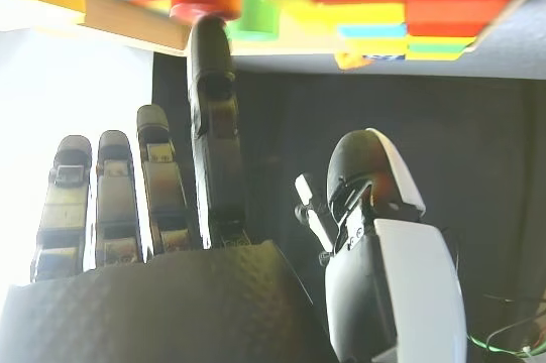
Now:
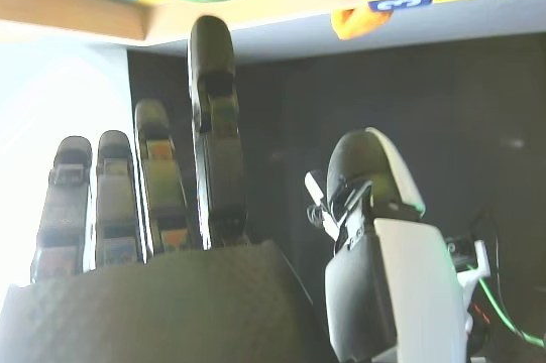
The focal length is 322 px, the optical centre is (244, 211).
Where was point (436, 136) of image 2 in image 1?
[420, 157]
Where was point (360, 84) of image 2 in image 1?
[356, 103]
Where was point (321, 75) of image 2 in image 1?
[321, 92]
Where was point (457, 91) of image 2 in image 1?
[442, 119]
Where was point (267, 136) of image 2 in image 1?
[267, 143]
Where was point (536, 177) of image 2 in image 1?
[506, 203]
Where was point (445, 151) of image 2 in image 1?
[427, 172]
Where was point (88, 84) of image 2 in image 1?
[117, 80]
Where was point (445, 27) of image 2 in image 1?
[432, 64]
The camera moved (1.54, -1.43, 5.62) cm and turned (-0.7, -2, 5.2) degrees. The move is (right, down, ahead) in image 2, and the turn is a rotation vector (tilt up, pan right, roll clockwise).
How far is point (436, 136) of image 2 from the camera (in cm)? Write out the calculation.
Match in image 1: (420, 157)
Lens distortion: small
Without the rotation = (420, 157) rotated by (0.7, 2, -5.2) degrees = (429, 135)
Disparity in x = 429 − 436 = -7 px, too small to triangulate
Depth by eye ≈ 68.0 cm
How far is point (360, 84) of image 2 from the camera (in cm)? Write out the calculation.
Match in image 1: (356, 103)
Lens distortion: small
Without the rotation = (356, 103) rotated by (0.7, 2, -5.2) degrees = (359, 87)
Disparity in y = 87 − 84 = 3 px, too small to triangulate
Depth by eye ≈ 66.9 cm
